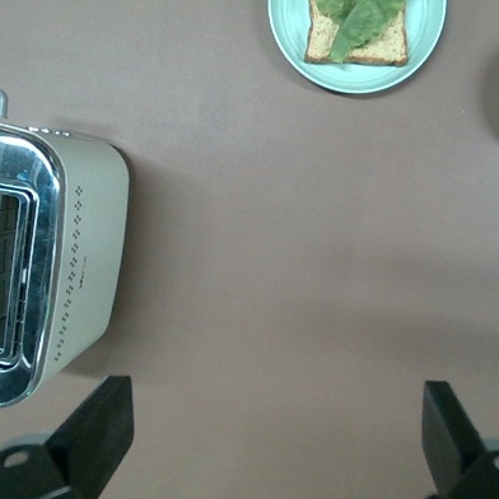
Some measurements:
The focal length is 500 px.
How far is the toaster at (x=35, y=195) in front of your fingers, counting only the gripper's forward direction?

25.7cm

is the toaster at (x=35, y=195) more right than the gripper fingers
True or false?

False

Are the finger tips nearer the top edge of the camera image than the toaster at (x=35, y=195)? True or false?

False

